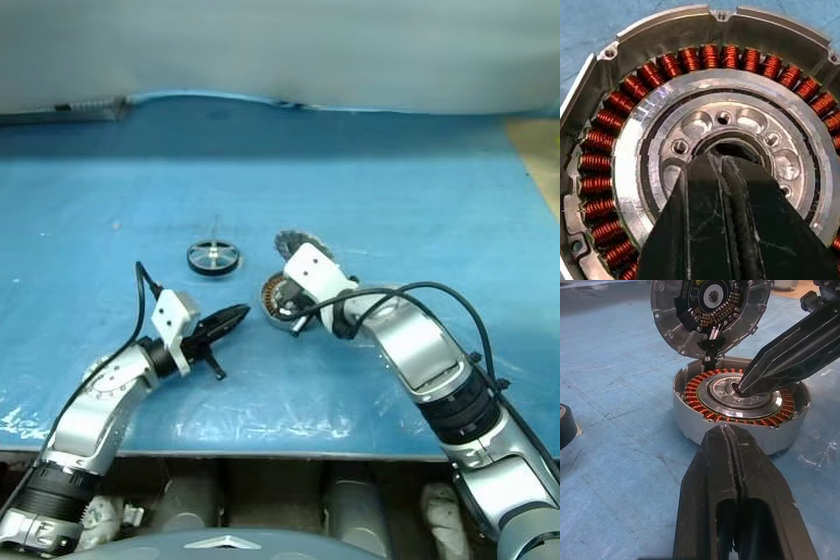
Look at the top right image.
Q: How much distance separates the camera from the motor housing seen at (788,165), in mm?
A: 115 mm
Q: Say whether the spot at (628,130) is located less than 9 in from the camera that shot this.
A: yep
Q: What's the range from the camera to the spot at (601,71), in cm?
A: 11.5 cm
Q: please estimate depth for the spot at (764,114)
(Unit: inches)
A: 4.7 in
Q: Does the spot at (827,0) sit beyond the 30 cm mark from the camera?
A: nope
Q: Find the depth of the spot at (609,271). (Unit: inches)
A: 4.0 in
